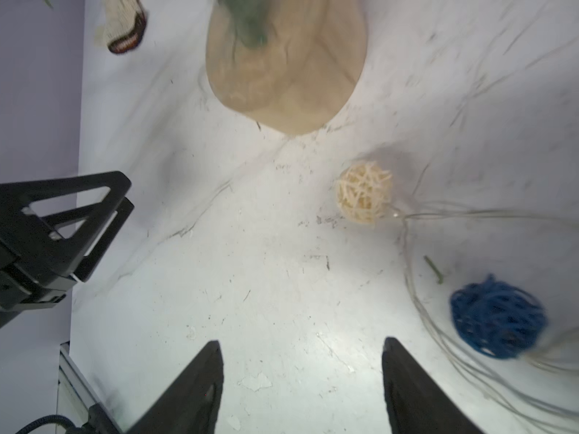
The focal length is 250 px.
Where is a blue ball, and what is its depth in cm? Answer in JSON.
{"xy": [499, 317], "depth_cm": 10.0}
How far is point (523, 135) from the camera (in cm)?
11.1
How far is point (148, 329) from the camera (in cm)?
30.2
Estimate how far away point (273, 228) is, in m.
0.19
